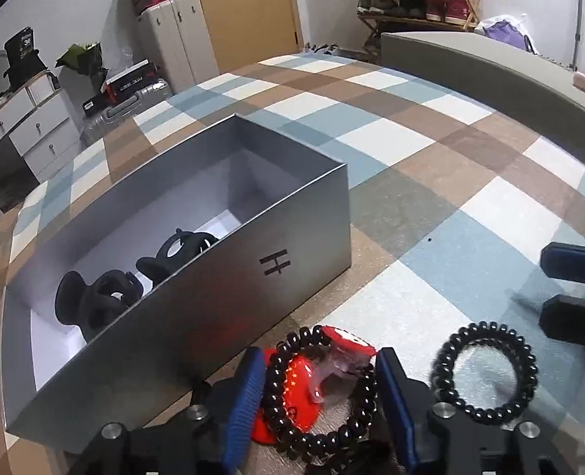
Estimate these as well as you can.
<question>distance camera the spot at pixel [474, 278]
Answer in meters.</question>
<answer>0.138</answer>
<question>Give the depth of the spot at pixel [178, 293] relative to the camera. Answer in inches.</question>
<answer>3.7</answer>
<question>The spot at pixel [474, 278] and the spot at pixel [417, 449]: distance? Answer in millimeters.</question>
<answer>110</answer>
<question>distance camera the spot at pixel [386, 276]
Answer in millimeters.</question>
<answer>149</answer>
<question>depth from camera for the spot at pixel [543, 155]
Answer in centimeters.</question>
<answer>20.9</answer>
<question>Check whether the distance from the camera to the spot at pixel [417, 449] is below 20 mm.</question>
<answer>No</answer>
